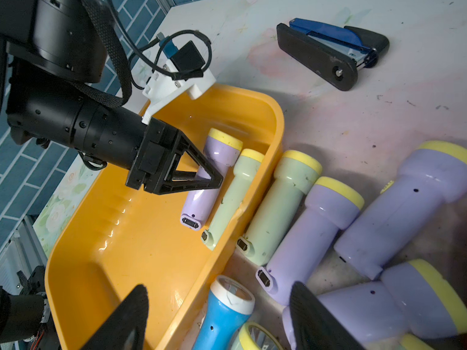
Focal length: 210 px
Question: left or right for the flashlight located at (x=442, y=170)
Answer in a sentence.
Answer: In this image, the flashlight located at (x=442, y=170) sits on the gripper's right.

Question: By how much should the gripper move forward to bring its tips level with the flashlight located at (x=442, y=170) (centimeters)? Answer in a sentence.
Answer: Projected onto the approach axis, the distance from the fingertips to the flashlight located at (x=442, y=170) comes to 8.6 cm.

